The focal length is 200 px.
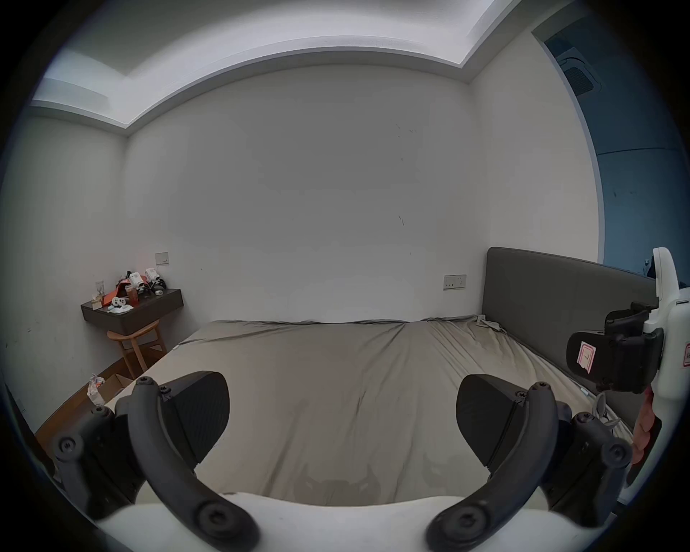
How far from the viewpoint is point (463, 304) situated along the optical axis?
1.286 meters

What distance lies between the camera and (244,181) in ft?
3.611

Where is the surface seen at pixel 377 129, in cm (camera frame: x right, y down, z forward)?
(20.0, -91.6, 104.9)

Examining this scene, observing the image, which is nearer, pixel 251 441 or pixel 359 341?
pixel 251 441

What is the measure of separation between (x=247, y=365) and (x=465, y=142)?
6.092ft

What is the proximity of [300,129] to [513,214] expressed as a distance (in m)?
1.601

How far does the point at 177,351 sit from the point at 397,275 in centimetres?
137.3

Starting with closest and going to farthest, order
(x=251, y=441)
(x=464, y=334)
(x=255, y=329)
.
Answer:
(x=251, y=441) → (x=464, y=334) → (x=255, y=329)

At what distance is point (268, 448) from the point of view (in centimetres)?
41.1

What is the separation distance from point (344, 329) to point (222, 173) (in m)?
1.286

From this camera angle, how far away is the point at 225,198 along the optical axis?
1117 millimetres

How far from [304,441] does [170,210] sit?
5.476 ft

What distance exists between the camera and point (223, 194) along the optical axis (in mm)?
1112

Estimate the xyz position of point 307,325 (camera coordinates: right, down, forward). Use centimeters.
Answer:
(-23.7, 31.0, 125.4)

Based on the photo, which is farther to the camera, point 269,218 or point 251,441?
point 269,218

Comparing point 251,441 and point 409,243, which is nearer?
point 251,441

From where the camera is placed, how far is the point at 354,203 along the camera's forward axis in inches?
45.15

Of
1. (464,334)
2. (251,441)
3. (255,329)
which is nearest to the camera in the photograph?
(251,441)

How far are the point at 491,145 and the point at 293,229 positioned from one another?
155.9 cm

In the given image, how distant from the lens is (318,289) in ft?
4.089

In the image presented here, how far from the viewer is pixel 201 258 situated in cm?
119.0

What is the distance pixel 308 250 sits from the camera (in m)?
1.197

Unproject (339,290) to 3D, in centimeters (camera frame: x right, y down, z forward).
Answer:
(-3.4, 8.2, 124.8)
